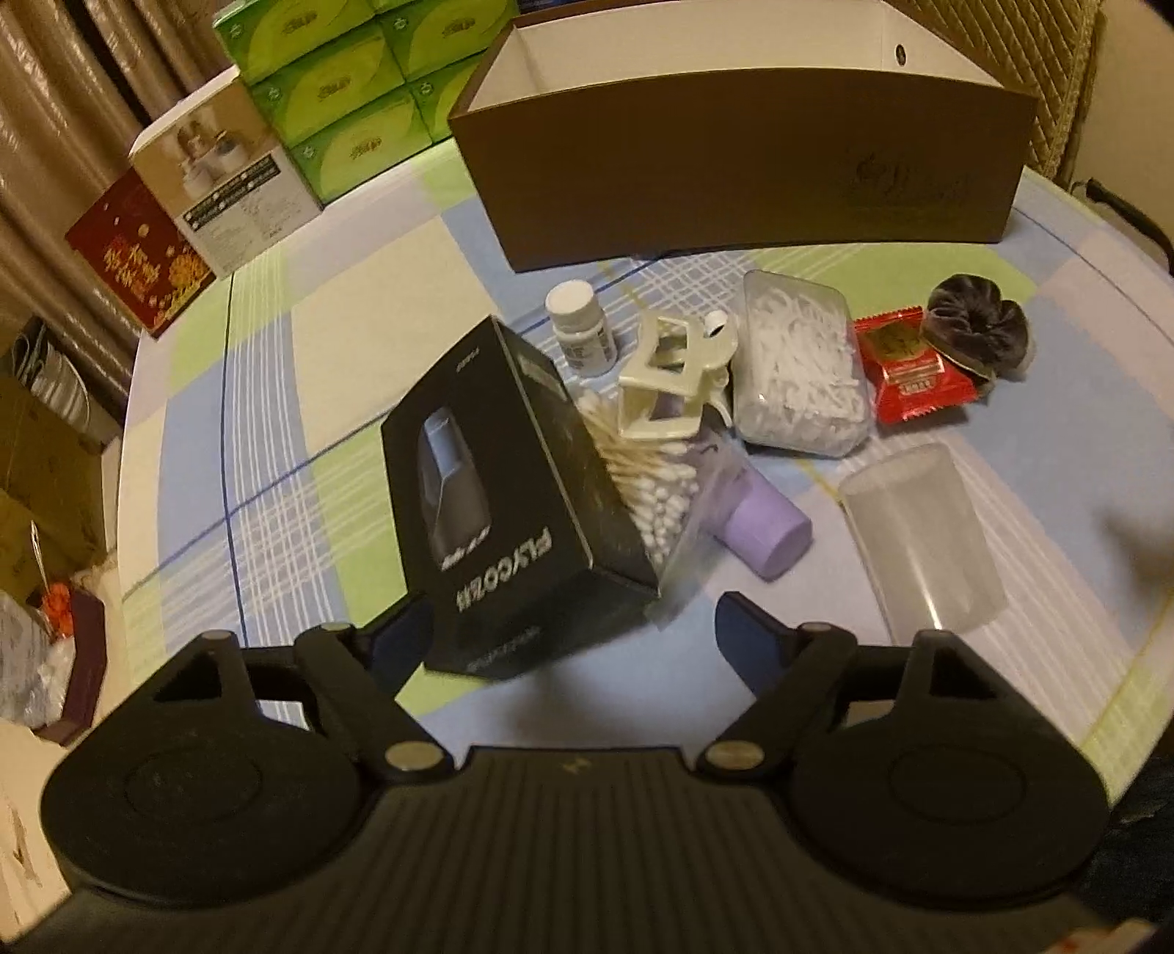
1. 10 cm of clearance, enough for the black box? True or false?
true
2. How far is the black box from me, looking through this camera?
roughly 17 cm
3. How far is the cloth at pixel (x=254, y=508) from me, looking through this camera?
roughly 30 cm
